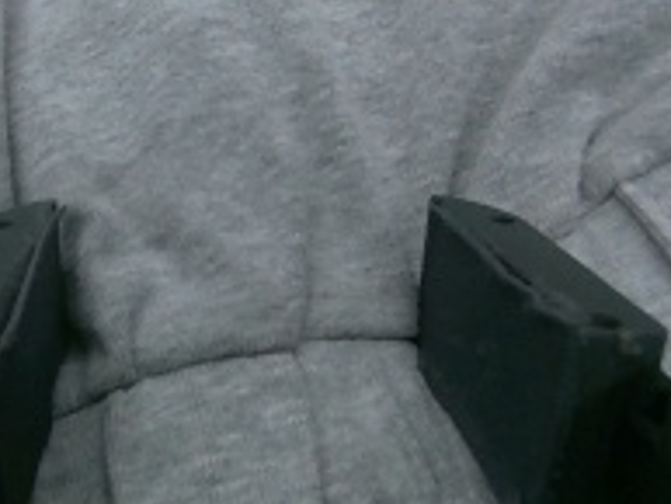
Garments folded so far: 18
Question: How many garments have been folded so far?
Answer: 18 garments have been folded so far.

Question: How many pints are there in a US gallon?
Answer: 8 pints

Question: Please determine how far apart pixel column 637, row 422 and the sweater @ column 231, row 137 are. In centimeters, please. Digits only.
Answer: 5.6

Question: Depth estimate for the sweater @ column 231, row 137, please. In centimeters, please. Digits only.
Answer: 9.9

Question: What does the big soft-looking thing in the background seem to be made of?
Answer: Knitted sweatshirt-like fabric

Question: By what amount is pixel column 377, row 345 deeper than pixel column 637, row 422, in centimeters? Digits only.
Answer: 2.4

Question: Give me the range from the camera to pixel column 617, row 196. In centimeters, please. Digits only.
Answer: 10.6

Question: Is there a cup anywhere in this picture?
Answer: No, there is no cup in view.

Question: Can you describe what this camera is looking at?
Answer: The view is filled with soft, heathered grey fabric that has creases and seams running through it. Two dark gripper fingers reach in from the left and right edges. The picture is a little blurry and dimly lit.

